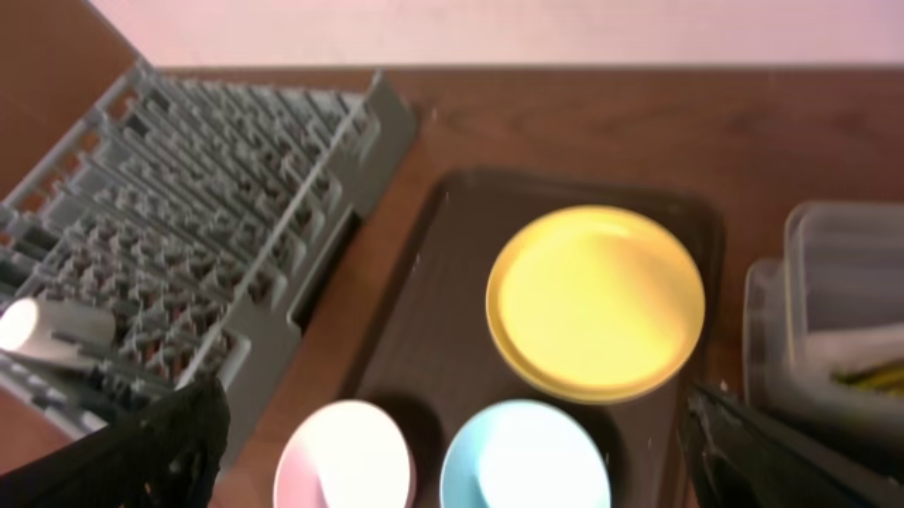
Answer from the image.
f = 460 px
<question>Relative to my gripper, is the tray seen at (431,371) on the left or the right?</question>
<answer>Should be left.</answer>
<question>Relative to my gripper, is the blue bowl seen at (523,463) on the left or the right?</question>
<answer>Should be right.</answer>
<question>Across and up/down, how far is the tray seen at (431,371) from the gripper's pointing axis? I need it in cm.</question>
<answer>It's 1.7 cm to the left and 21.1 cm down in the gripper's frame.</answer>
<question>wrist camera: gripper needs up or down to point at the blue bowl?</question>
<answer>Needs to go down.</answer>
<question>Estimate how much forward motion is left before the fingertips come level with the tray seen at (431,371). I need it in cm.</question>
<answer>Around 27.5 cm to go.</answer>
